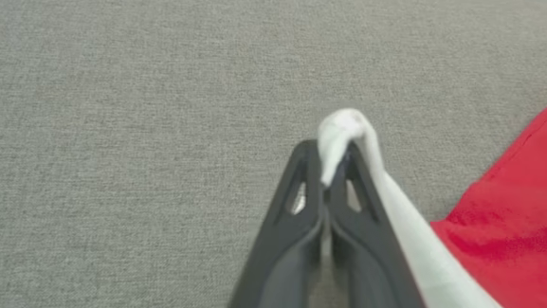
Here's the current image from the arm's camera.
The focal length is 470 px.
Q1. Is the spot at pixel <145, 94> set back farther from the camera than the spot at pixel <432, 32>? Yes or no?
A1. no

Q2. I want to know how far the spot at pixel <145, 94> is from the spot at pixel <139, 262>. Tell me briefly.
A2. Somewhere around 10.2 cm.

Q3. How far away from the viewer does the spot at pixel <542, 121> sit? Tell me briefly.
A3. 29.0 cm, roughly.

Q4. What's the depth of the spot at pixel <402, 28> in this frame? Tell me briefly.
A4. 35.3 cm from the camera.

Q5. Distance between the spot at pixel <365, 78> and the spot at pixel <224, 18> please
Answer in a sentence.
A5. That's roughly 11.0 cm.

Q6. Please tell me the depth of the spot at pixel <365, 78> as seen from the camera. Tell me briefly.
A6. About 30.1 cm from the camera.

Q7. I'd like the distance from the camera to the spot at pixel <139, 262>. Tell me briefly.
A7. 20.7 cm from the camera.

